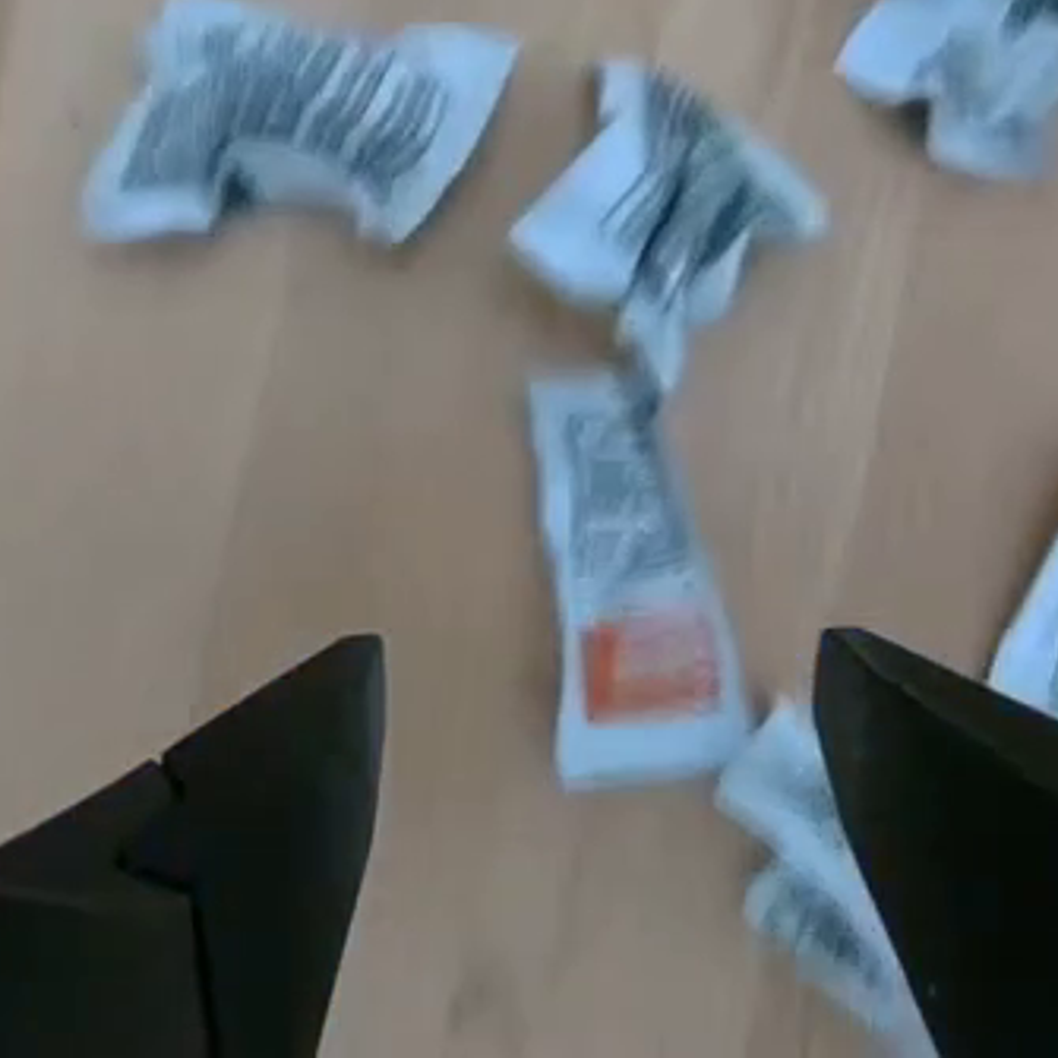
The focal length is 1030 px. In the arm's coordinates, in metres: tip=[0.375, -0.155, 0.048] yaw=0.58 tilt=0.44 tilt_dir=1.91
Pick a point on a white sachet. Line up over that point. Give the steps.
White sachet: at (292, 115)
Where the gripper would land: (531, 640)
Offset right in the picture ≈ -0.036 m
Offset up in the picture ≈ 0.073 m
Picture right, in the arm's axes = (cos(yaw), sin(yaw)) = (cos(0.58), sin(0.58)) = (0.836, 0.548)
Picture up, in the arm's axes = (-sin(yaw), cos(yaw)) = (-0.548, 0.836)
Move = offset right × picture right + offset up × picture up = -0.036 × (0.836, 0.548) + 0.073 × (-0.548, 0.836) = (-0.070, 0.041) m
Goal = tip + move = (0.375, -0.155) + (-0.070, 0.041) = (0.305, -0.114) m
Length of the move = √((-0.070)² + 0.041²) = 0.081 m
Lined up to begin with (within 0.02 m)? 0.081 ≥ 0.02, so no
